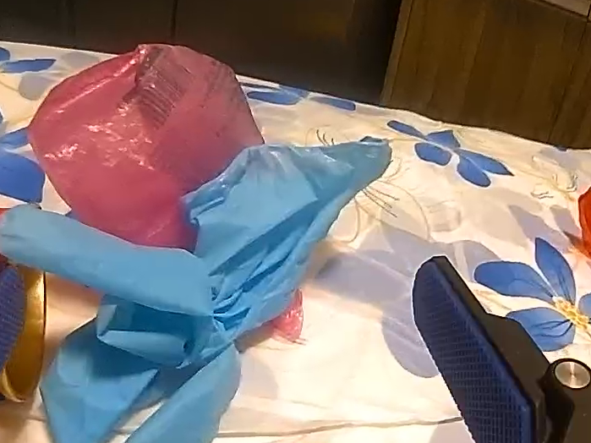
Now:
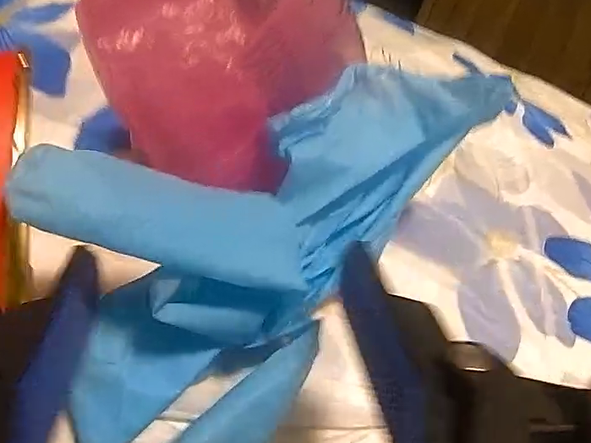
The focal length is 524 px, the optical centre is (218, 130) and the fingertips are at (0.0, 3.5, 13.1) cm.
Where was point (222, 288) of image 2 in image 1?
[147, 313]
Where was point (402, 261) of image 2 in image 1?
[326, 302]
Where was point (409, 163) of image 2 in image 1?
[307, 219]
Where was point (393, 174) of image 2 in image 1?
[294, 229]
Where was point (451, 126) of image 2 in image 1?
[338, 184]
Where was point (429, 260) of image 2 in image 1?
[353, 299]
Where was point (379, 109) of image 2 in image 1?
[273, 179]
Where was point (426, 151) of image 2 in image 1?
[319, 208]
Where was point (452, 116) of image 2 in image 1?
[336, 176]
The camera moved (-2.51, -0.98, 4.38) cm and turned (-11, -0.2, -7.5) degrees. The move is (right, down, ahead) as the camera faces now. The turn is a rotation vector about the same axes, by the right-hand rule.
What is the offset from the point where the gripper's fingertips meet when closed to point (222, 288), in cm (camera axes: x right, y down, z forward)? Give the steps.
Same point in image 1: (147, 313)
Lens distortion: too large to triangulate
Depth by eye: about 10.5 cm
Right of the camera = (x - centre x) * depth / focal length = (222 - 218) * 10.5 / 524 = 0.1 cm
Down from the camera = (y - centre y) * depth / focal length = (288 - 130) * 10.5 / 524 = 3.2 cm
From the fingertips = (right, down, depth) - fingertips = (0.1, 3.2, 10.5) - (0.0, 3.5, 13.1) = (0.1, -0.3, -2.6) cm
Between the fingers? yes
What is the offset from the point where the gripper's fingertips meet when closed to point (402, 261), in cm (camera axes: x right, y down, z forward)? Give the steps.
Same point in image 1: (326, 302)
Lens distortion: too large to triangulate
Depth by eye: about 17.4 cm
Right of the camera: about 6.6 cm
Down from the camera: about 4.7 cm
From the fingertips = (right, down, depth) - fingertips = (6.6, 4.7, 17.4) - (0.0, 3.5, 13.1) = (6.6, 1.2, 4.3) cm
Between the fingers? no
